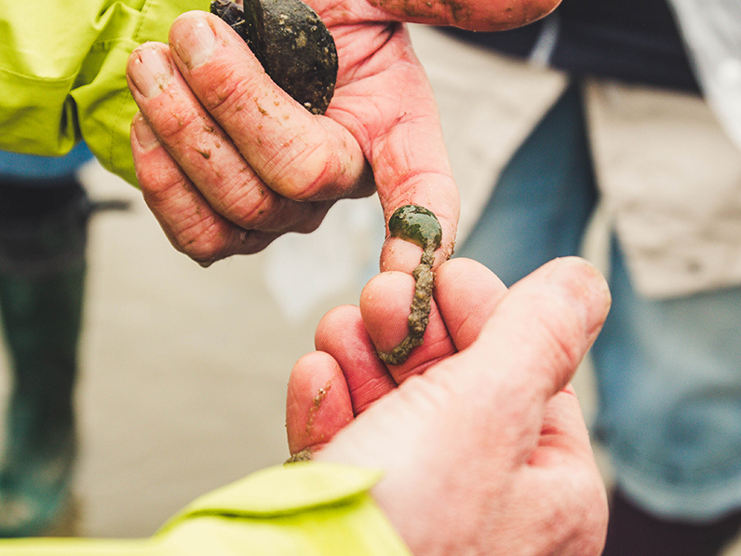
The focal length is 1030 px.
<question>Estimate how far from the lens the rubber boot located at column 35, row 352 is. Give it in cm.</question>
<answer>approximately 100.9 cm</answer>
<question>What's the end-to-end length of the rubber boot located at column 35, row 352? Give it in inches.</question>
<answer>approximately 13.4 in</answer>
